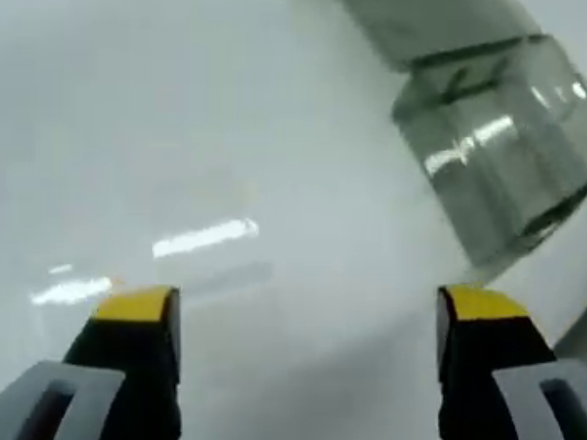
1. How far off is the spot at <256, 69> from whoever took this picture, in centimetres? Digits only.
20.5
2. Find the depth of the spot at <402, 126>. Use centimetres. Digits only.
20.8
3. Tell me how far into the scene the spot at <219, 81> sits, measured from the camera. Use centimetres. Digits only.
20.0
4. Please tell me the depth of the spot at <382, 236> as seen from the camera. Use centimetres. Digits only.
18.7
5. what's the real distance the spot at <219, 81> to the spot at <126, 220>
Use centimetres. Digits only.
9.9
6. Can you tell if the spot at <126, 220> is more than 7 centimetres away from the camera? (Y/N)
Y
